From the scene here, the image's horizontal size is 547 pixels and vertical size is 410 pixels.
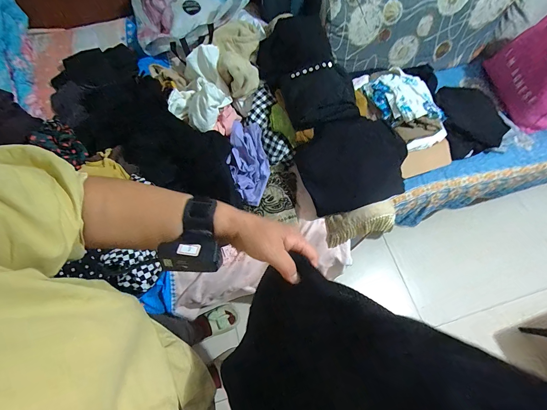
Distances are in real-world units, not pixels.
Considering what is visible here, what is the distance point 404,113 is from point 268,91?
0.426 m

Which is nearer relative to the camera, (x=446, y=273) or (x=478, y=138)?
(x=478, y=138)

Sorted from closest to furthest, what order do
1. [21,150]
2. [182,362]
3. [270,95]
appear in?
[21,150], [182,362], [270,95]

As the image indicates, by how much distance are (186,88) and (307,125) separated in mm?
388

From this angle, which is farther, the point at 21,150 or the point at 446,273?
the point at 446,273

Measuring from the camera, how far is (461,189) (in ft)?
3.396

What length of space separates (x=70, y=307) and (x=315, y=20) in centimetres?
103.5

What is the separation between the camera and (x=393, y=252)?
4.349 feet

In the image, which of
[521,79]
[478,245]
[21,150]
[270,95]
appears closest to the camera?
[21,150]

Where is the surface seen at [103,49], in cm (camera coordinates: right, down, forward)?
(-57.7, -52.7, 94.6)

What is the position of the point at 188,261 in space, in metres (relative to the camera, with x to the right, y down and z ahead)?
(-0.094, 0.062, 0.307)

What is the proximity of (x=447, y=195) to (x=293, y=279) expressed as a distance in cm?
94.8

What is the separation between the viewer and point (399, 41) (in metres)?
1.030

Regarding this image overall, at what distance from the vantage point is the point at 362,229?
767 mm

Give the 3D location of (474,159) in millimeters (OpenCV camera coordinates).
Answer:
(745, -168, 1035)

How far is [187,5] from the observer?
949 millimetres

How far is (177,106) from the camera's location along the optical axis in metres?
0.804

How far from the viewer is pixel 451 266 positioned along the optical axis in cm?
126.3

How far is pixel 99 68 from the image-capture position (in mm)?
883

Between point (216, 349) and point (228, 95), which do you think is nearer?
point (228, 95)

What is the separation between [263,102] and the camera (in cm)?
85.9

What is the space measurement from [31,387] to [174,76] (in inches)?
34.63

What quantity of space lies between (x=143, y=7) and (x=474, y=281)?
1.713 metres
